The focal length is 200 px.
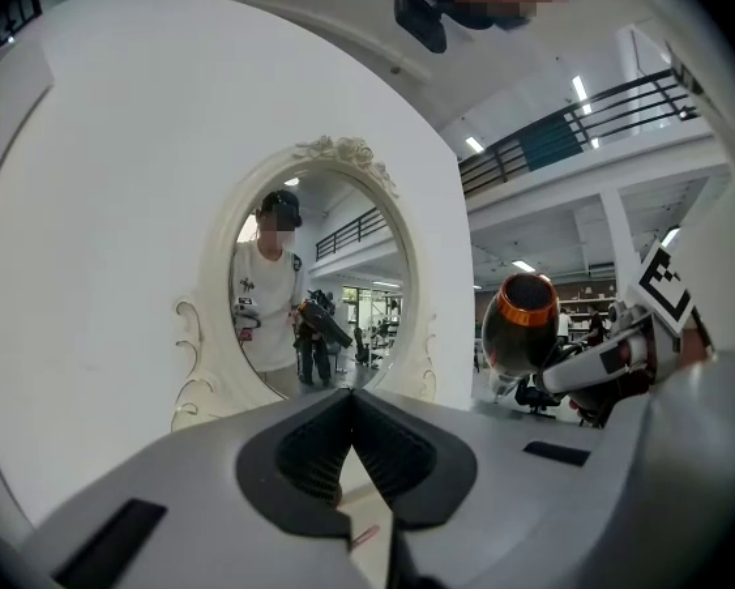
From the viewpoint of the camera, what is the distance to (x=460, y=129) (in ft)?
11.730

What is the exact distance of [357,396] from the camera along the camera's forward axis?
9.8cm

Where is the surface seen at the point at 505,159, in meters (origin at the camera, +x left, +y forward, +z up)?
(-2.139, 2.315, 2.029)

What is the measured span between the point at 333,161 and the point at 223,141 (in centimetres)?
24.6

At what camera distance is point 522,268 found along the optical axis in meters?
4.337

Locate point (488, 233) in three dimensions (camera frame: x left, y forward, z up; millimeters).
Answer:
(-2022, 2922, 1006)

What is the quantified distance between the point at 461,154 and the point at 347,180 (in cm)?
578.0

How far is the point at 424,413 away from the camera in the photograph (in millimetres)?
71

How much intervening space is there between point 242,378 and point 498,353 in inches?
14.63

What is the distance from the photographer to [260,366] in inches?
12.89

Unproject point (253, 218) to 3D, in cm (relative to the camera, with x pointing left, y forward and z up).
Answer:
(21.3, 32.3, 14.3)

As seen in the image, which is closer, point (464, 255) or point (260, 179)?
point (260, 179)

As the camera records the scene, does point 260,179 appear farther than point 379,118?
No

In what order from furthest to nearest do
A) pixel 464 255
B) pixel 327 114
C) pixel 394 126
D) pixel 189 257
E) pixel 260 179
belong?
pixel 464 255 > pixel 394 126 > pixel 327 114 > pixel 260 179 > pixel 189 257

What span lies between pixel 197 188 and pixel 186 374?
32.0 centimetres

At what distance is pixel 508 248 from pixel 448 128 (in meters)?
3.095

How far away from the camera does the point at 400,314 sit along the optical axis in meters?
0.551

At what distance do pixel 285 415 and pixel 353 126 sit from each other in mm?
686

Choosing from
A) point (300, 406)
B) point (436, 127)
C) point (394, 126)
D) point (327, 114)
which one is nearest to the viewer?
point (300, 406)

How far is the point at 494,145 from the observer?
96.39 inches

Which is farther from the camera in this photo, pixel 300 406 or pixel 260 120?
pixel 260 120

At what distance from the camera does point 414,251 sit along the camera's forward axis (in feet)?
1.789

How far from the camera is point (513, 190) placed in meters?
2.111
